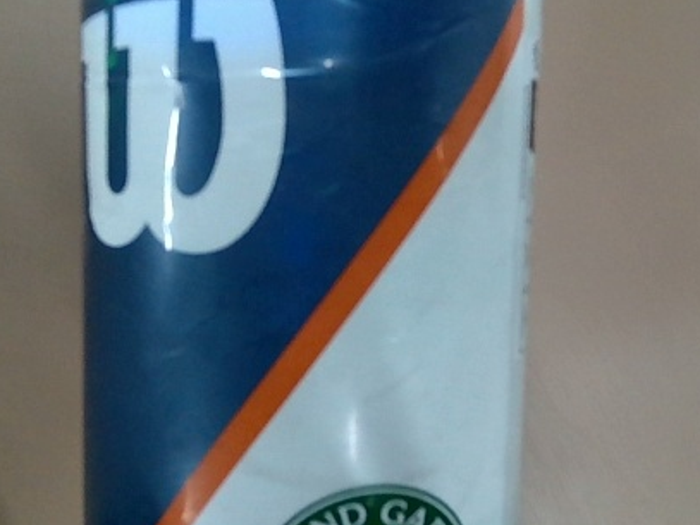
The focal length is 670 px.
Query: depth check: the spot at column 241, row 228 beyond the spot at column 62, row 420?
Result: no
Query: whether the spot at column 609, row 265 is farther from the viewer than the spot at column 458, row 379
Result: yes
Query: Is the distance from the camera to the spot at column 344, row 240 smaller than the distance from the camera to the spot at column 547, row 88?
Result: yes
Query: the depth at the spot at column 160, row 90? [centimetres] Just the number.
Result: 8.5
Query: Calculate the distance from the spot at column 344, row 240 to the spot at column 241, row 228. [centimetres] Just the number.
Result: 1.3
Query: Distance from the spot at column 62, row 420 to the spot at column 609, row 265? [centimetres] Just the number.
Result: 22.4
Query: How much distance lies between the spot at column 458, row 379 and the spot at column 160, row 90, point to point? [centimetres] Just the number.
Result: 5.5
